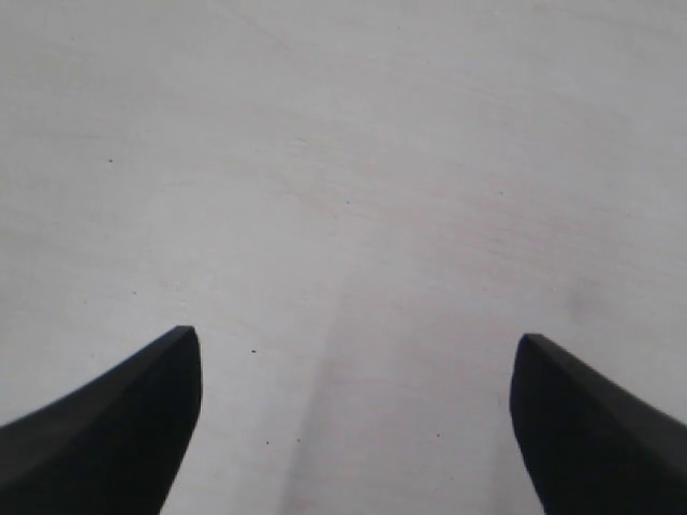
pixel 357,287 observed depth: 24.6 centimetres
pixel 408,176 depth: 26.7 centimetres
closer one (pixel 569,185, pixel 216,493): pixel 216,493
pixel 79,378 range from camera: 22.2 centimetres
